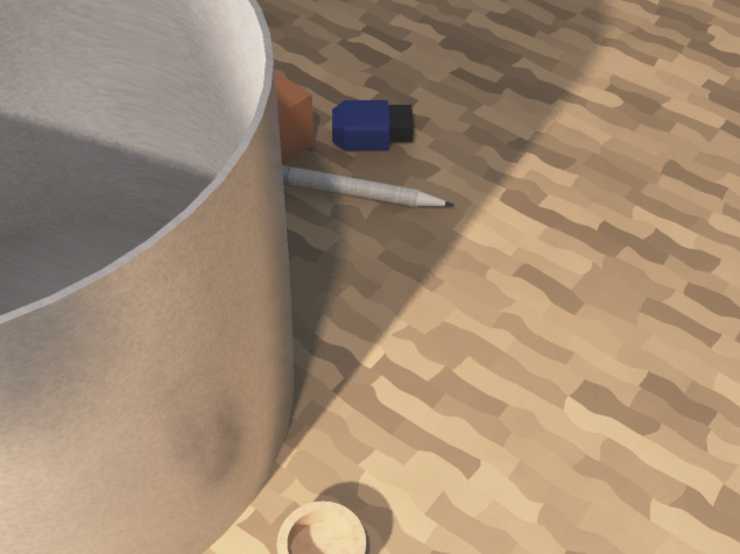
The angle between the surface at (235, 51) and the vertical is 0°.
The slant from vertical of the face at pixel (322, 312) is 90°.
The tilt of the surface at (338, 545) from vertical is 90°.
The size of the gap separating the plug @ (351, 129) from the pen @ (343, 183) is 1 inch.
